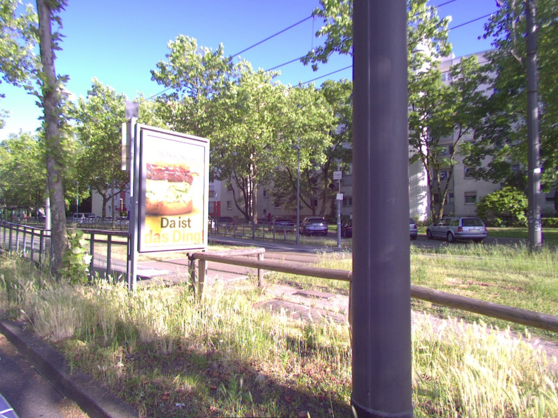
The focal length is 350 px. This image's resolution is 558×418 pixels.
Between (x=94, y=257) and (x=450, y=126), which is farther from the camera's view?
(x=450, y=126)

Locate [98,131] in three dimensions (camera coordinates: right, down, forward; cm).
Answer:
(-1498, -621, 2773)

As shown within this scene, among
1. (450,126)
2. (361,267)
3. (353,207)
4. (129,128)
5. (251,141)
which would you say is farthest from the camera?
(353,207)

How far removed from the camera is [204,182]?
616 cm

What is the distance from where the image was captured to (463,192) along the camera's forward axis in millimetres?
39822

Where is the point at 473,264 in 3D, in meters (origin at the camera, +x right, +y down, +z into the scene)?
(5.27, 1.48, 9.89)

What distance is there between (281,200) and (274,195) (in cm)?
646

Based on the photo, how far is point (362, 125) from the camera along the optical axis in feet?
6.77

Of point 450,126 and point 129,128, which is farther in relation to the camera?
point 450,126

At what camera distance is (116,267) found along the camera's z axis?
8.90 metres

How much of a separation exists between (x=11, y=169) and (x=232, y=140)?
37853mm

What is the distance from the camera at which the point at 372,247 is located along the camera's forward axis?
579 inches

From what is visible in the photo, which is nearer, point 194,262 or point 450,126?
point 194,262

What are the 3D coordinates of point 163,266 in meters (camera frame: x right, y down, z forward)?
(-3.18, 1.55, 9.35)

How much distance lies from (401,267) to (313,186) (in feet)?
121

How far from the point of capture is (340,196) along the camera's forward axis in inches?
1868

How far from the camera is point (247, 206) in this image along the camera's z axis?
1756 inches

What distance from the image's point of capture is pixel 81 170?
41370 millimetres

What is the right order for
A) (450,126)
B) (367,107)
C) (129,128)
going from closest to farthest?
(367,107), (129,128), (450,126)

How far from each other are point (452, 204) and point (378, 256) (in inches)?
1310

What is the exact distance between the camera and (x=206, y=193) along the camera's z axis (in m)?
6.16

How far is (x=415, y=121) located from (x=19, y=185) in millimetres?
64882

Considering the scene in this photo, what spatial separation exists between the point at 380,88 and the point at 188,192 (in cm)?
440
